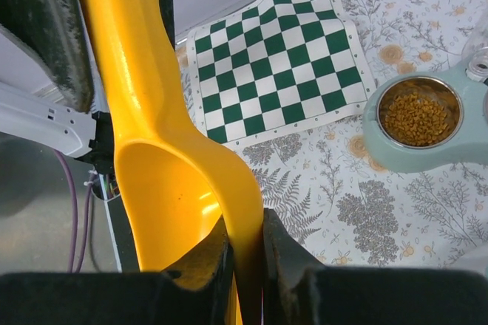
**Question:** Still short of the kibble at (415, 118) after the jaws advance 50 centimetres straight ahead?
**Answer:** no

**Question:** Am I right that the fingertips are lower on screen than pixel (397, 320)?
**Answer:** no

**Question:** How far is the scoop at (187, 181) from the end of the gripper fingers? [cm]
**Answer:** 3 centimetres

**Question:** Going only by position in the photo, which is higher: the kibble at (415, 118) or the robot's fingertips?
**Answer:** the kibble at (415, 118)

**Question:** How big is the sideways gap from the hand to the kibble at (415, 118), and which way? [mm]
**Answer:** 253 millimetres right

